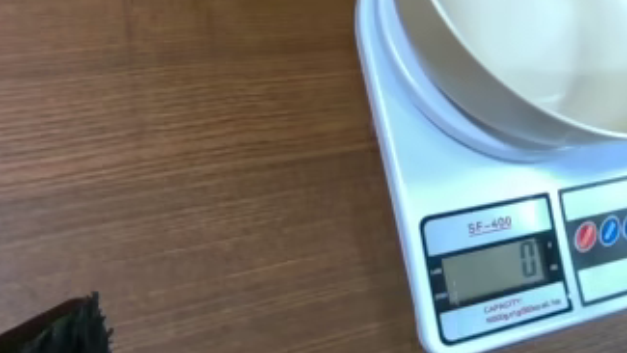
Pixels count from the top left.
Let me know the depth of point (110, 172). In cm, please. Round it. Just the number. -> 28
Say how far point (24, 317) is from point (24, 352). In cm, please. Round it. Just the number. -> 19
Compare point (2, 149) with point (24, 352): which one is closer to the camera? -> point (24, 352)
